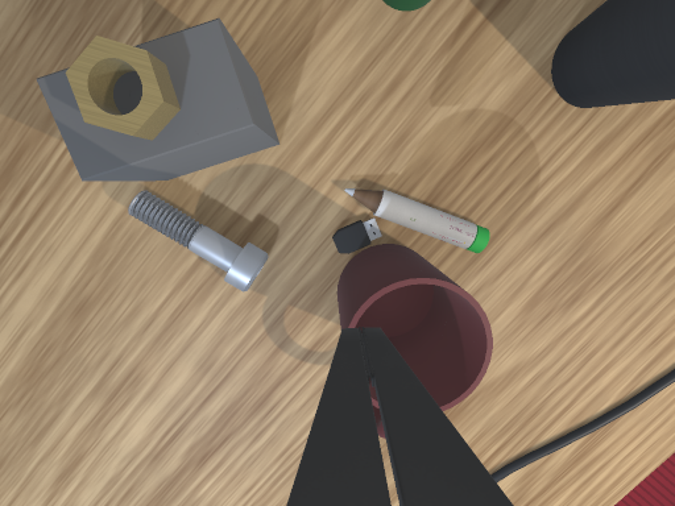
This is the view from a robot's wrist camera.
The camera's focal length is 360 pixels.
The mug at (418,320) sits 27.1 centimetres from the camera.
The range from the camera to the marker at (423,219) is 24.1 centimetres.
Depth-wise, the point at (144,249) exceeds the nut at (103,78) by 11.3 centimetres.
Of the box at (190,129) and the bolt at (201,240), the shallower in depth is the box.
